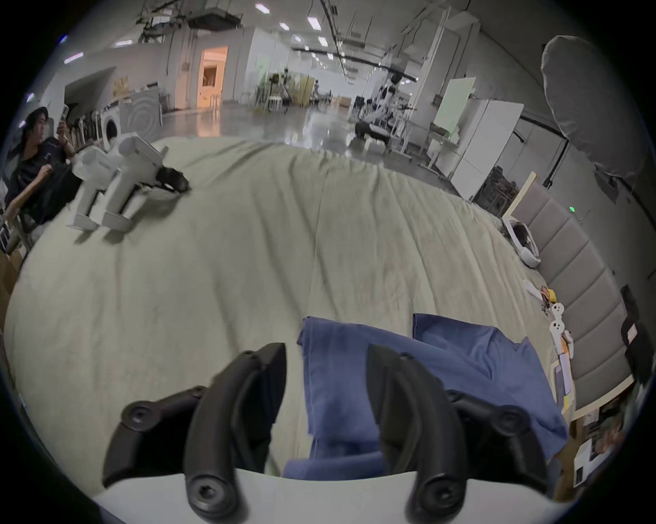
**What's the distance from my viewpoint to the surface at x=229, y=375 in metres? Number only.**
0.06

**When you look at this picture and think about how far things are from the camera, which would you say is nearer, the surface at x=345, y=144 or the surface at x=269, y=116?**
surface at x=345, y=144

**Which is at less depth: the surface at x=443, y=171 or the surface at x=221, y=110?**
surface at x=443, y=171

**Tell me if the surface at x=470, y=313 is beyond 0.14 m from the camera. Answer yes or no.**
yes

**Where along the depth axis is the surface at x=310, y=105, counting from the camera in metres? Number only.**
4.91

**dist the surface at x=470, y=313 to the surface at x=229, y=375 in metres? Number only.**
0.39

